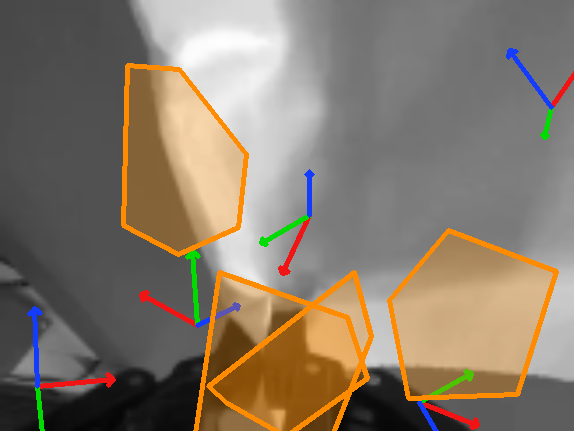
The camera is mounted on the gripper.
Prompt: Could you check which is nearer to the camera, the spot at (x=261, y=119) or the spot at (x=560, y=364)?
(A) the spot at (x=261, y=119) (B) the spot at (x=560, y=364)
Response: A

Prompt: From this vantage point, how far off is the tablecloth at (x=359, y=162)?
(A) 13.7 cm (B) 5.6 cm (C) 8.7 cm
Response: A

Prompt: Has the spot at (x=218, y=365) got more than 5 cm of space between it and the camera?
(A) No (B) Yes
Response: B

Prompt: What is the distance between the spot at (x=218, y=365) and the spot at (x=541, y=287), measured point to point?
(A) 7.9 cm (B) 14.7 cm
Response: B

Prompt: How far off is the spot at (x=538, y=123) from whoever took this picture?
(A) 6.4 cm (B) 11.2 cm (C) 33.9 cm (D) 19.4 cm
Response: B

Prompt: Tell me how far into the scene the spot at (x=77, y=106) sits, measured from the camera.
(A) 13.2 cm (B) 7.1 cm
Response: A

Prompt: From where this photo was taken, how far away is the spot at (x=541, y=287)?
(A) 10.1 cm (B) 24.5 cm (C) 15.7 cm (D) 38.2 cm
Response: C

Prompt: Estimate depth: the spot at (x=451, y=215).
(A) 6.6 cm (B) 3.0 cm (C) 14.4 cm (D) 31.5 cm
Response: C

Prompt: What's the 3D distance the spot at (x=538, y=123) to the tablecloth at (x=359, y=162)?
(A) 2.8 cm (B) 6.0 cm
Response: B

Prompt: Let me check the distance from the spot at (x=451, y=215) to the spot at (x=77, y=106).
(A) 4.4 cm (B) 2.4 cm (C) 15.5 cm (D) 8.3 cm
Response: C

